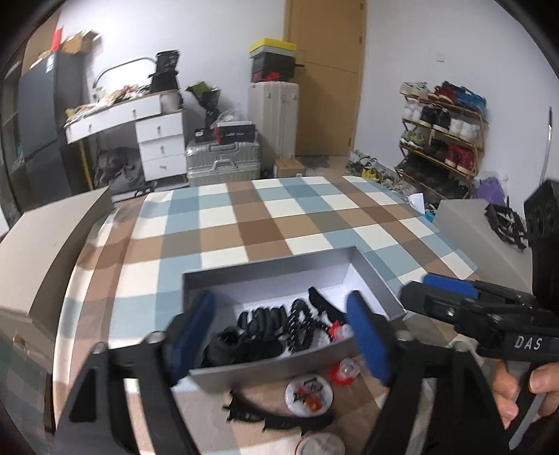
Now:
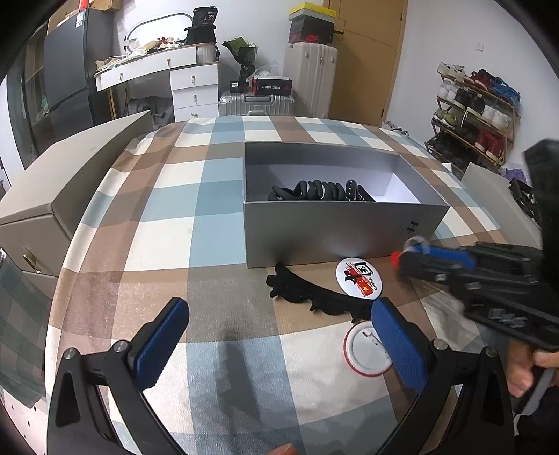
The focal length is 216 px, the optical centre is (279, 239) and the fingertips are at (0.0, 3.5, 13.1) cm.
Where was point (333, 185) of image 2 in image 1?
[277, 312]
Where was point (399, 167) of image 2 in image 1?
[355, 258]
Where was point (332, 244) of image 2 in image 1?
[280, 373]
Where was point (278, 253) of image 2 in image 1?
[231, 383]
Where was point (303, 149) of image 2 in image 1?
[250, 265]
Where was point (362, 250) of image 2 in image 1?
[313, 367]
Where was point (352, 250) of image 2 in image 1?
[302, 370]
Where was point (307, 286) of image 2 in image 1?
[258, 413]
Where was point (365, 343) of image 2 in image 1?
[313, 450]
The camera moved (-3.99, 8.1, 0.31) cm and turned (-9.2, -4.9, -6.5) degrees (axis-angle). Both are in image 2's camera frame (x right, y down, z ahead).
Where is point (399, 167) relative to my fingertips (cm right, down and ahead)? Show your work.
Match in image 1: (355, 258)
Lens distortion: too large to triangulate
Depth ≈ 21.8 cm
Right of the camera ≈ 14.3 cm
Down from the camera ≈ -8.6 cm
From the fingertips = (right, down, depth) − fingertips = (14.3, -8.6, 21.8) − (0.0, 3.5, 13.1) = (14.3, -12.1, 8.7) cm
Is that point where the fingertips would close? no
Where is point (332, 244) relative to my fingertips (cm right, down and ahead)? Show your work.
Match in image 1: (280, 373)
Lens distortion: too large to triangulate
Depth ≈ 16.1 cm
Right of the camera = (x − centre x) × depth / focal length = (332 − 279) × 16.1 / 216 = 4.0 cm
Down from the camera = (y − centre y) × depth / focal length = (244 − 239) × 16.1 / 216 = 0.4 cm
From the fingertips = (right, down, depth) − fingertips = (4.0, 0.4, 16.1) − (0.0, 3.5, 13.1) = (4.0, -3.1, 3.0) cm
Is that point where the fingertips would close? no
